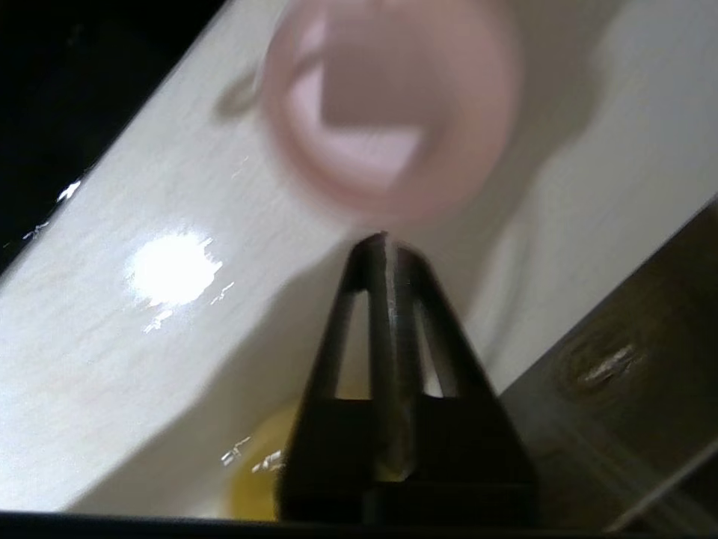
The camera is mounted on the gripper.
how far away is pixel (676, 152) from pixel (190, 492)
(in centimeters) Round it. Around 40 cm
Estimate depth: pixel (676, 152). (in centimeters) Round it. Around 31 cm
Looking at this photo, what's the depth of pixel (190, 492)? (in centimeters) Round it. Around 35 cm
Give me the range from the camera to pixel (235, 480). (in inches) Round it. Around 14 in
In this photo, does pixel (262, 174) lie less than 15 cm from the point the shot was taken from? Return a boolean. False
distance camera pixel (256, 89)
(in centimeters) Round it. Around 27 cm
